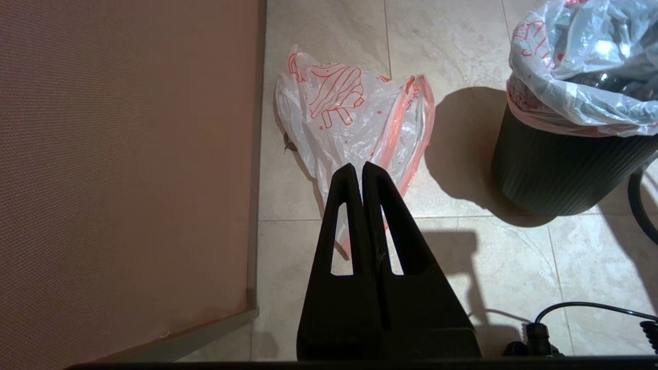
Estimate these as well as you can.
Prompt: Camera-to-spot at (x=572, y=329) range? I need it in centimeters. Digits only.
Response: 65.0

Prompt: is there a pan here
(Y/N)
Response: N

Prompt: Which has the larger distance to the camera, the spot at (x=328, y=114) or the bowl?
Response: not in this picture

